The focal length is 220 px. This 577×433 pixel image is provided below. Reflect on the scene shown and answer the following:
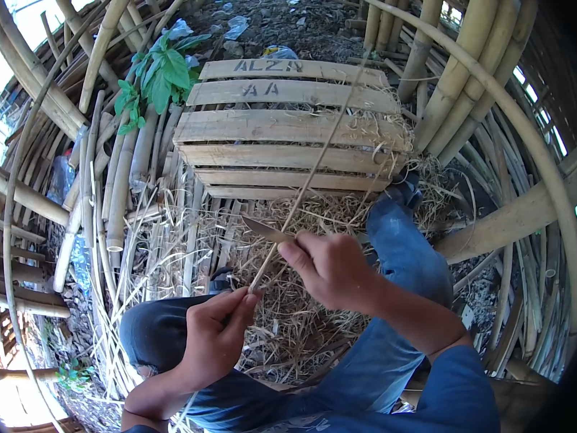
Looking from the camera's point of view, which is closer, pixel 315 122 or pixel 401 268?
pixel 401 268

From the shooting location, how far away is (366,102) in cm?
50.8

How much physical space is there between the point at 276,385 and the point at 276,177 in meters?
0.617

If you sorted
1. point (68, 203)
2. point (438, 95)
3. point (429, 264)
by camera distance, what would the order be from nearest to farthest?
point (429, 264), point (438, 95), point (68, 203)

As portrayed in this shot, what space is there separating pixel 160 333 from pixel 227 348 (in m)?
0.159

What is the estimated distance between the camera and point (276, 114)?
1.605 feet

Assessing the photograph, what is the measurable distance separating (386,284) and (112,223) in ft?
2.875

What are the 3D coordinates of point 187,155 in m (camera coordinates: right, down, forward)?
(-0.262, -0.159, 0.521)

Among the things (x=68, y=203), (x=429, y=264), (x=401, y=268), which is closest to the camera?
(x=429, y=264)

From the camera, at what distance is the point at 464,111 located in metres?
0.555

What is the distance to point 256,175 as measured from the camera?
61.8cm

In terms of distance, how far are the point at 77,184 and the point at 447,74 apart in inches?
62.26

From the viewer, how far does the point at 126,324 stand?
9.71 inches

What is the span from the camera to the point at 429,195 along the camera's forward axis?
2.519ft

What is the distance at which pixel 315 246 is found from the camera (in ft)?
0.799

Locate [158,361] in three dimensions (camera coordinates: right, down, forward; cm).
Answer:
(-19.0, 22.7, 24.1)

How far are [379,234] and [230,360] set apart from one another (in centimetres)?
48.7

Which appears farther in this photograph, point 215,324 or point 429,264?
point 429,264

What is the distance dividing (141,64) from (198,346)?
1240 millimetres

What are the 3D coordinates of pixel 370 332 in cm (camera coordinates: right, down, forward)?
(16.4, 22.3, 36.6)

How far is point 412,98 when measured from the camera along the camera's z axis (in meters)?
1.066

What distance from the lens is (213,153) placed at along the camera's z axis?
514 mm

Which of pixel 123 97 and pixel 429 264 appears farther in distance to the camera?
pixel 123 97
